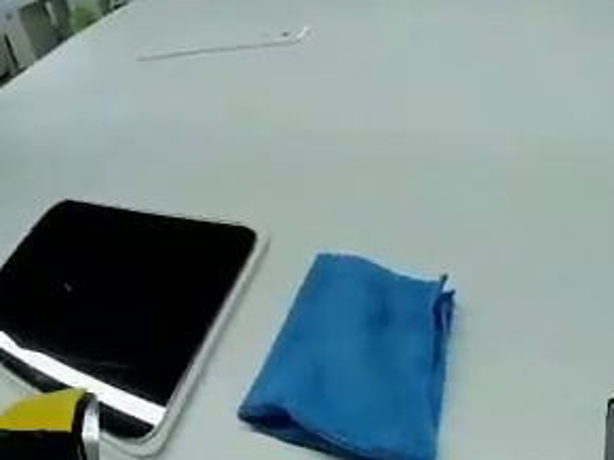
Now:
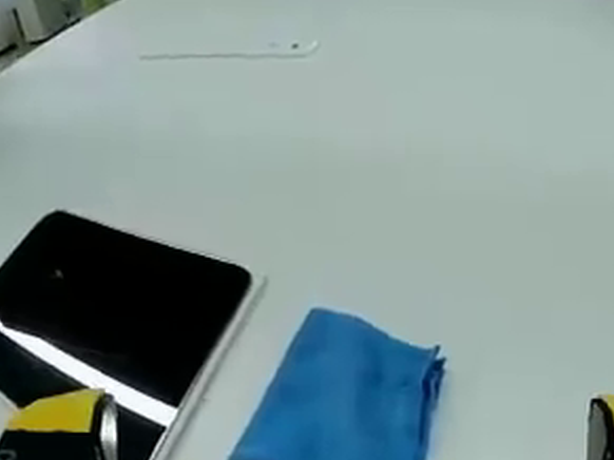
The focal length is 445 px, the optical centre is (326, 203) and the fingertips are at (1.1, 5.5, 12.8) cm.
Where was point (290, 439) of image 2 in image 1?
[303, 381]
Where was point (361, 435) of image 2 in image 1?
[375, 372]
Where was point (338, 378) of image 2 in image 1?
[347, 318]
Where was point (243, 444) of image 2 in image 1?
[257, 389]
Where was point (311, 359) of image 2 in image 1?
[319, 301]
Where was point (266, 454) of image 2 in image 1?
[281, 397]
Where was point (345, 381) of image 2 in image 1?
[355, 320]
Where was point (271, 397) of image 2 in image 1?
[282, 341]
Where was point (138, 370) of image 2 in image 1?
[145, 339]
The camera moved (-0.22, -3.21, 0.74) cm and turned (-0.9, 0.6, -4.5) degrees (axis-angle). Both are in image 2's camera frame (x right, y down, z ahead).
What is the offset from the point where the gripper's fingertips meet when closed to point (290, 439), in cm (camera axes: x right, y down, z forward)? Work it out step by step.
Same point in image 1: (303, 381)
Lens distortion: too large to triangulate
Depth ~ 17.6 cm
Right of the camera ~ -1.6 cm
Down from the camera ~ 10.4 cm
Offset = (right, down, depth) - fingertips = (-1.6, 10.4, 17.6) - (1.1, 5.5, 12.8) = (-2.7, 4.9, 4.8) cm
Is that point where the fingertips would close? no
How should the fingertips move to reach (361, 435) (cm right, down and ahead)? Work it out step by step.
Same point in image 1: (375, 372)
Lens distortion: too large to triangulate
Depth ~ 17.7 cm
Right of the camera ~ 1.6 cm
Down from the camera ~ 10.2 cm
Offset = (right, down, depth) - fingertips = (1.6, 10.2, 17.7) - (1.1, 5.5, 12.8) = (0.5, 4.7, 4.9) cm
Is that point where the fingertips would close? no
